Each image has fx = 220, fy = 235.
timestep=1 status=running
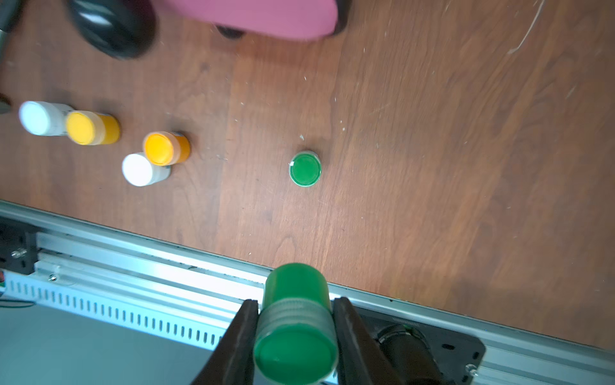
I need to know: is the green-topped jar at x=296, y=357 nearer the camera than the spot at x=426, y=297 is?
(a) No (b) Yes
b
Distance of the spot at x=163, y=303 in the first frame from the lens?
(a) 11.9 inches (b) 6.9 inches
a
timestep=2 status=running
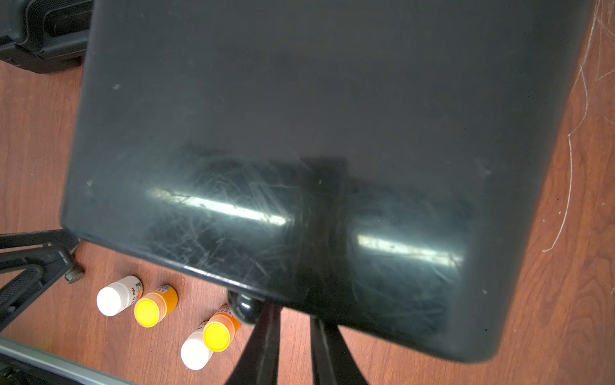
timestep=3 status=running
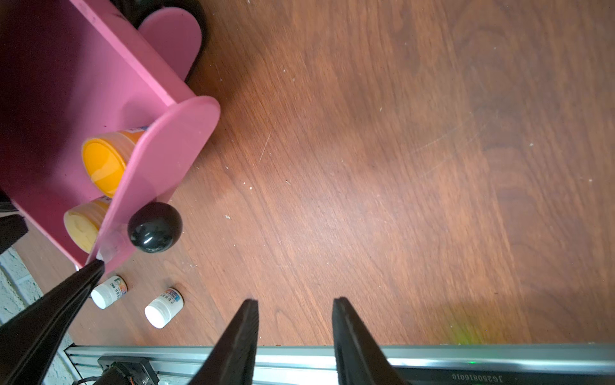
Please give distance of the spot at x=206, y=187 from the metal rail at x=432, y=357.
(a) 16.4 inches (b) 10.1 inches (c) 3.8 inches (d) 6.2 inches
b
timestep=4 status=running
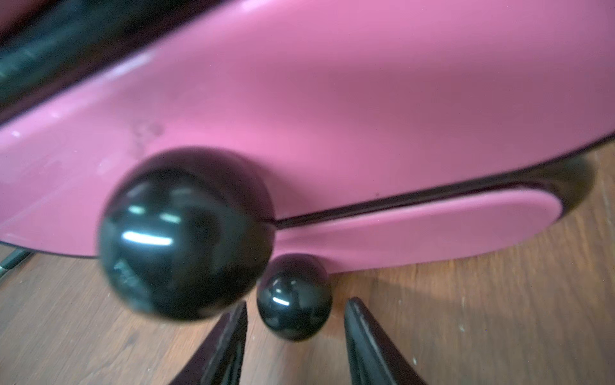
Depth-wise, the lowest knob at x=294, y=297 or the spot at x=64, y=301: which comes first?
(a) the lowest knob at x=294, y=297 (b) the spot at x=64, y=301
a
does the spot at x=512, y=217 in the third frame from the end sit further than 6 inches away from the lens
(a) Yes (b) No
b
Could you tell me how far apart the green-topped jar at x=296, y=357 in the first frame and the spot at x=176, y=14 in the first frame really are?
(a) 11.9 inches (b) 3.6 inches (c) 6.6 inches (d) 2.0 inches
a
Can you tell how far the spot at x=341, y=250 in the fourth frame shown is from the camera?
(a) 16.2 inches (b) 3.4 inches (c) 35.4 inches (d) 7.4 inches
b
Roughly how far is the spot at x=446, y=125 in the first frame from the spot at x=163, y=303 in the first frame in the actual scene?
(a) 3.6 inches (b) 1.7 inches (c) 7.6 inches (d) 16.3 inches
d
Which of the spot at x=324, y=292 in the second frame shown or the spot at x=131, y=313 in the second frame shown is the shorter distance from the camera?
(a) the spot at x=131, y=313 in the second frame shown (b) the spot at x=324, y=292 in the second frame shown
b
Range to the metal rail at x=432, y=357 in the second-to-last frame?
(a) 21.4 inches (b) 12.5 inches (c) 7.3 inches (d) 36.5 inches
c
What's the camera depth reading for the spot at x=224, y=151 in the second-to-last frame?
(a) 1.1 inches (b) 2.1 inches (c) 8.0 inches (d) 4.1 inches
c
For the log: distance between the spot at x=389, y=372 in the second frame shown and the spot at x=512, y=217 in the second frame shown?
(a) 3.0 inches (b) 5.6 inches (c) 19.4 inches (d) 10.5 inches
d
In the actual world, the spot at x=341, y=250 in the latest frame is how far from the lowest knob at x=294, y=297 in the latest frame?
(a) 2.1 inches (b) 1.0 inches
b
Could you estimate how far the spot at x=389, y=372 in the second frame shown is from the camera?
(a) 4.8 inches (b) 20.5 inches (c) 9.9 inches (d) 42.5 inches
c
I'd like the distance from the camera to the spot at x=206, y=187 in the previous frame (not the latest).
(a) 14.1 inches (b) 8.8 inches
b
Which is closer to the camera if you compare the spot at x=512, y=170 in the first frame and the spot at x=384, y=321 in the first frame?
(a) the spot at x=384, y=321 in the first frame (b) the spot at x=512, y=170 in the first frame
b
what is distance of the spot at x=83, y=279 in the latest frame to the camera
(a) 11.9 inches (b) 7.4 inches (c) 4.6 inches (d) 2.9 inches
b
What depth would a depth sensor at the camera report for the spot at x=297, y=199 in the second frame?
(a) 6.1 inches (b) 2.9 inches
b
